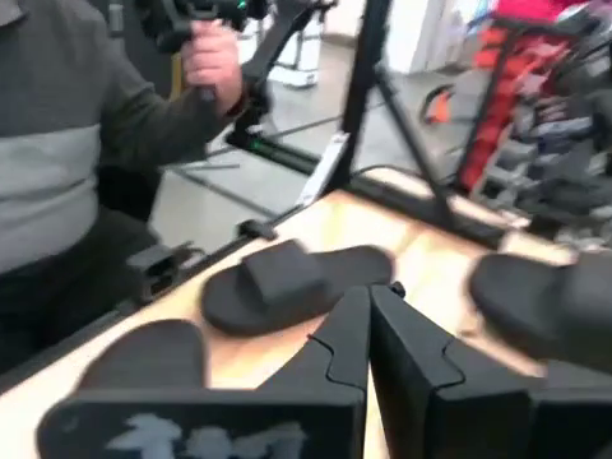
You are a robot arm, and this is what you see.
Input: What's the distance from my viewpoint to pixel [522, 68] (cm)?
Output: 200.9 cm
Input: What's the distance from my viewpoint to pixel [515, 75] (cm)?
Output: 203.9 cm
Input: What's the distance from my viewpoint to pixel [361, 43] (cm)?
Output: 64.4 cm
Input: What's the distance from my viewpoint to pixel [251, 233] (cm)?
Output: 60.4 cm
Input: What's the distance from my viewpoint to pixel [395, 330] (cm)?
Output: 7.6 cm
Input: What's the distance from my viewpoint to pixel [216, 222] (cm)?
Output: 207.4 cm
